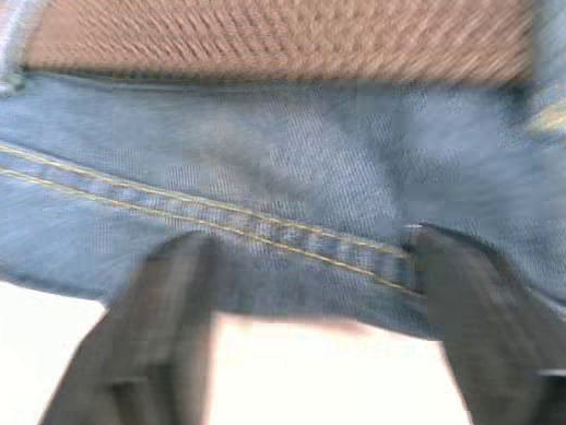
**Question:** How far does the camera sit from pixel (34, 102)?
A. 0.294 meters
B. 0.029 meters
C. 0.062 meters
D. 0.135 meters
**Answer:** D

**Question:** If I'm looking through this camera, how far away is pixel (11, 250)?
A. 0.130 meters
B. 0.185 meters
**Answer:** A

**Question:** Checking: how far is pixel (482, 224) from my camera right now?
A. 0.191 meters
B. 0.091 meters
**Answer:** B

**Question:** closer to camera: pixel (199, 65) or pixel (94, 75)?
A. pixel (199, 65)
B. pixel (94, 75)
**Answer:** A

